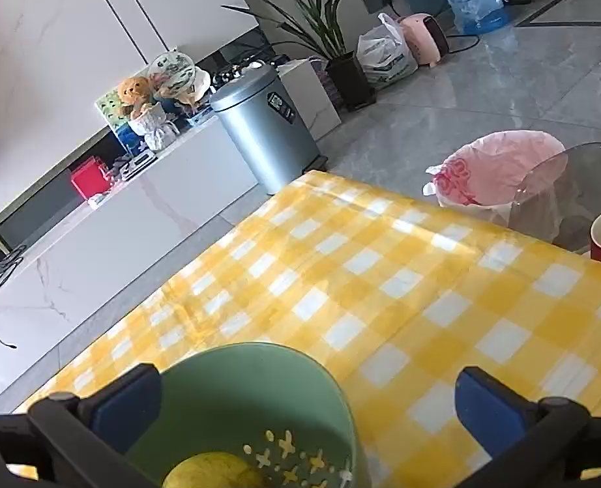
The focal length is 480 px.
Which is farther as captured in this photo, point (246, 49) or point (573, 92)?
point (246, 49)

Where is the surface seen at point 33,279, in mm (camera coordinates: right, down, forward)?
(-948, 121, 1554)

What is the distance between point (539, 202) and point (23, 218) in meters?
1.831

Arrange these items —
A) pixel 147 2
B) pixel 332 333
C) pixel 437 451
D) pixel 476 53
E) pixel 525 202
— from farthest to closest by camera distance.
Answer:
1. pixel 476 53
2. pixel 147 2
3. pixel 525 202
4. pixel 332 333
5. pixel 437 451

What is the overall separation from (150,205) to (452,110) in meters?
1.103

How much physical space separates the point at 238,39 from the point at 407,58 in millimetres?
721

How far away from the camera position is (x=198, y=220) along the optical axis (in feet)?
5.815

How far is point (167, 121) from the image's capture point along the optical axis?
1.768m

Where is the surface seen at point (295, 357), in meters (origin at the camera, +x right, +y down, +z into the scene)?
(-0.003, 0.061, 0.261)

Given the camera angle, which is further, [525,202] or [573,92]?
[573,92]

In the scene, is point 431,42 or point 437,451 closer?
point 437,451

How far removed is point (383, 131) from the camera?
5.570 ft

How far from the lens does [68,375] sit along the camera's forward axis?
541 millimetres

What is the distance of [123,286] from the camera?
1.707 m

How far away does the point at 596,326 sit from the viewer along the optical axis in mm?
260

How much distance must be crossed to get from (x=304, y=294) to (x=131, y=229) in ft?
4.524

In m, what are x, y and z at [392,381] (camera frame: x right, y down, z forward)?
(0.061, 0.091, 0.312)

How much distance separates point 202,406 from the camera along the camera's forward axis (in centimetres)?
30.8

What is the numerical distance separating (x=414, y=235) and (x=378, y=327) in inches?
4.17

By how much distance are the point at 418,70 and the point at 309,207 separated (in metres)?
1.700

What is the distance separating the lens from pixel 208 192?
5.785ft

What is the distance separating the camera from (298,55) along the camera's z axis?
2.020 metres

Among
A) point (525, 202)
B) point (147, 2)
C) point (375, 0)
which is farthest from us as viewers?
point (375, 0)
